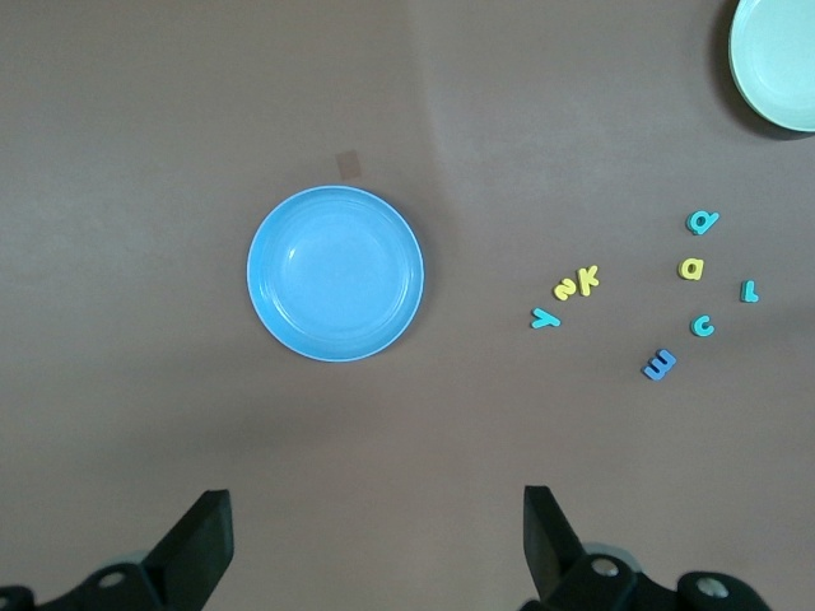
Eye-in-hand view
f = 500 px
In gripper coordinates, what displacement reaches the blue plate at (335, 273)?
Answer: In the end effector's own frame, reaching the blue plate at (335, 273) takes a move of 78 mm left, 70 mm up and 416 mm forward.
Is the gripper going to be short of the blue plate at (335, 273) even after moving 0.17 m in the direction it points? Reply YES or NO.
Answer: YES
